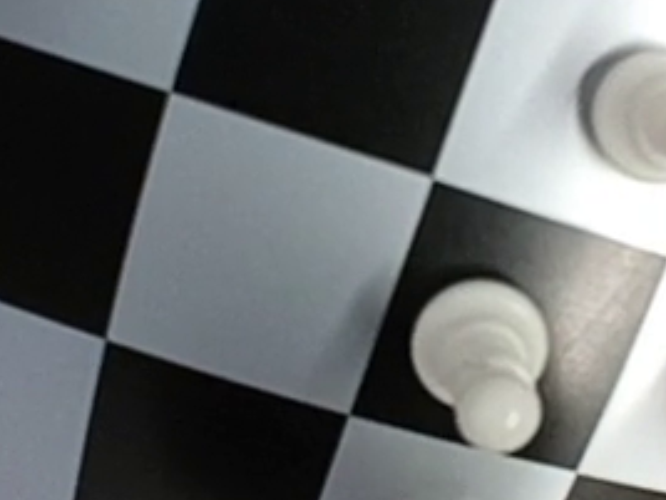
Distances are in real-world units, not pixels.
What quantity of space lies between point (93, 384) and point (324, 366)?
29 millimetres

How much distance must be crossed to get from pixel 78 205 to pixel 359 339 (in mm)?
37

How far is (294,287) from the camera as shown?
0.098m

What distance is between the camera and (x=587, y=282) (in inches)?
3.84

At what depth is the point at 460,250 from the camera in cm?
9.7

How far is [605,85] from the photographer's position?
0.090m

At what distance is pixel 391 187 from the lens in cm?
9.5

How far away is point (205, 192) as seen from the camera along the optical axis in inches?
3.76

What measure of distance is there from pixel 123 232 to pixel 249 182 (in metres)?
0.016

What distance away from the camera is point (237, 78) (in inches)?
3.61

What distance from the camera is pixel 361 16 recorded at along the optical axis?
0.090 metres

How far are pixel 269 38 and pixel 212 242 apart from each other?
2.4 cm

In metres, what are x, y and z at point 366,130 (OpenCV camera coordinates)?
(0.004, -0.013, 0.093)

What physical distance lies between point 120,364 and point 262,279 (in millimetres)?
21

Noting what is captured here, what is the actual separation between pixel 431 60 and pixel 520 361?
0.035m

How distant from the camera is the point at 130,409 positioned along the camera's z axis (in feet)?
0.339

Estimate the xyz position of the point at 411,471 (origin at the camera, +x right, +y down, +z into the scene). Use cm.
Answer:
(1.0, 2.8, 10.5)

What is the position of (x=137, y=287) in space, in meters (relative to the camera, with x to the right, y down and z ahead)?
(-0.023, 0.005, 0.099)
